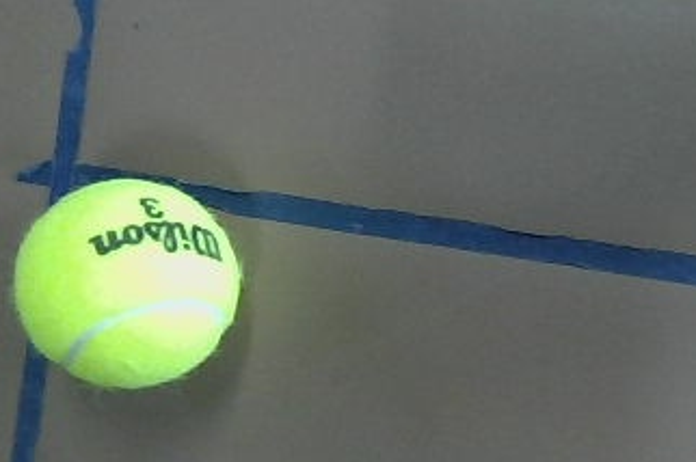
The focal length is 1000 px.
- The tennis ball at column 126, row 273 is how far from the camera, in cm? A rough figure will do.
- 30 cm
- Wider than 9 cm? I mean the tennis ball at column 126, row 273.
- no
